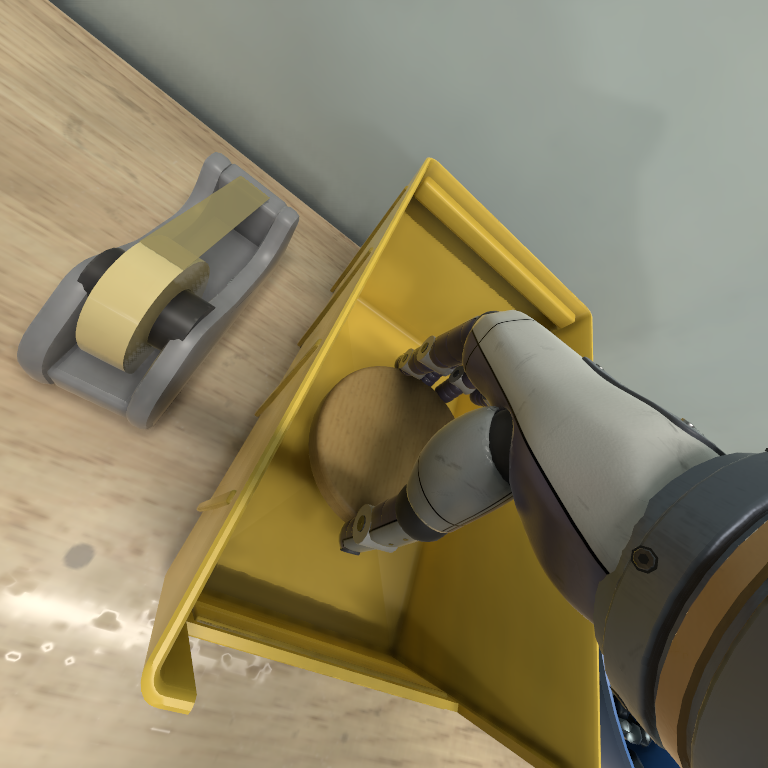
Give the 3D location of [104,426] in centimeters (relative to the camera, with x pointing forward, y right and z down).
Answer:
(17.2, -14.3, 2.2)

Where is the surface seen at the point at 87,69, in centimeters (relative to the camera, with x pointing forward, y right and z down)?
(22.8, -20.1, -21.4)

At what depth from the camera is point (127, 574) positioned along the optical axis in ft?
0.521

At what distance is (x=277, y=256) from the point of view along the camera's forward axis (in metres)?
0.222

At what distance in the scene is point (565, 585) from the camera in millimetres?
72

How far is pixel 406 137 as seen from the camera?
238 millimetres

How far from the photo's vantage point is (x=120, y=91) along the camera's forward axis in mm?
235

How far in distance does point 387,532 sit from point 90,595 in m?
0.140

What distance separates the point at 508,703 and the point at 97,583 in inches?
7.46

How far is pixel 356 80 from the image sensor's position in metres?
0.221

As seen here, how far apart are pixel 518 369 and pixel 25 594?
21.5cm

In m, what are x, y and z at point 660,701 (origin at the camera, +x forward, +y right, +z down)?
(0.050, 0.041, 0.048)

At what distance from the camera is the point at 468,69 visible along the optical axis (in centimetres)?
19.9

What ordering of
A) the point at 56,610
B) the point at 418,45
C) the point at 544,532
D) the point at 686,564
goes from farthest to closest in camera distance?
the point at 418,45 → the point at 56,610 → the point at 544,532 → the point at 686,564

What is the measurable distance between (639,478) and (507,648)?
0.459 ft

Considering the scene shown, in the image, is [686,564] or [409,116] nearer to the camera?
[686,564]

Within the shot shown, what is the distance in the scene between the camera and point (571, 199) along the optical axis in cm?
23.7

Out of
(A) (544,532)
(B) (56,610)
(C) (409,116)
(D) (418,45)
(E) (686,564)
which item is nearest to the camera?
(E) (686,564)

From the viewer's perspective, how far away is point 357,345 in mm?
268

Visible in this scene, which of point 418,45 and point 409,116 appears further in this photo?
point 409,116

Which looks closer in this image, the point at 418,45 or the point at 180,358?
the point at 180,358

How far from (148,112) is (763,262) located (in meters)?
0.445

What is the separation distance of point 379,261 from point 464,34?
0.429ft
